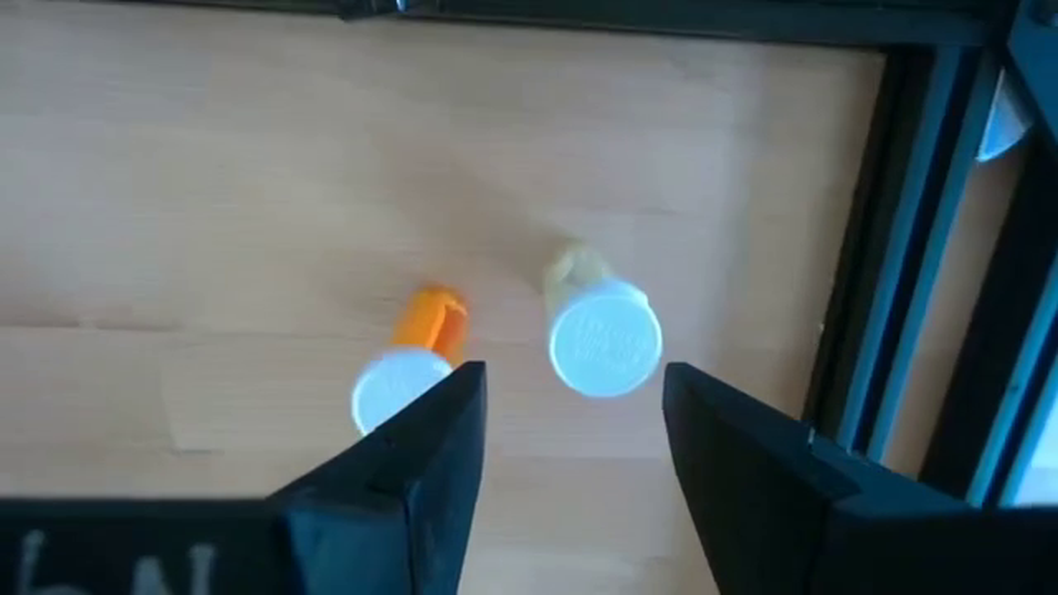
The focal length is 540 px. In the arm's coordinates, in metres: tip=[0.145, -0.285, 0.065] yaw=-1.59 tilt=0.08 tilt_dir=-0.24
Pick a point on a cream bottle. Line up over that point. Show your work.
Cream bottle: pixel (599, 333)
Spot straight below the gripper: (570, 359)
Error right in the image ≈ 0.006 m
Error up in the image ≈ 0.006 m
Image right, in the arm's axes = (cos(yaw), sin(yaw)) = (cos(-1.59), sin(-1.59)) = (-0.019, -1.000)
Image up, in the arm's axes = (-sin(yaw), cos(yaw)) = (1.000, -0.019)
Move = error right × image right + error up × image up = 0.006 × (-0.019, -1.000) + 0.006 × (1.000, -0.019) = (0.006, -0.006) m
Goal = tip + move = (0.145, -0.285) + (0.006, -0.006) = (0.151, -0.291) m
Length of the move = √(0.006² + (-0.006)²) = 0.008 m
Lined up before moving (within 0.02 m)? 0.008 < 0.02, so yes
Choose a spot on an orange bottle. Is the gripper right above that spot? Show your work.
Orange bottle: pixel (415, 354)
Spot straight below the gripper: (570, 359)
Error right in the image ≈ -0.037 m
Error up in the image ≈ -0.002 m
Image right, in the arm's axes = (cos(yaw), sin(yaw)) = (cos(-1.59), sin(-1.59)) = (-0.019, -1.000)
Image up, in the arm's axes = (-sin(yaw), cos(yaw)) = (1.000, -0.019)
Move = error right × image right + error up × image up = -0.037 × (-0.019, -1.000) + (-0.002) × (1.000, -0.019) = (-0.001, 0.037) m
Goal = tip + move = (0.145, -0.285) + (-0.001, 0.037) = (0.144, -0.248) m
Length of the move = √((-0.001)² + 0.037²) = 0.037 m
Lined up (within 0.02 m)? 0.037 ≥ 0.02, so no
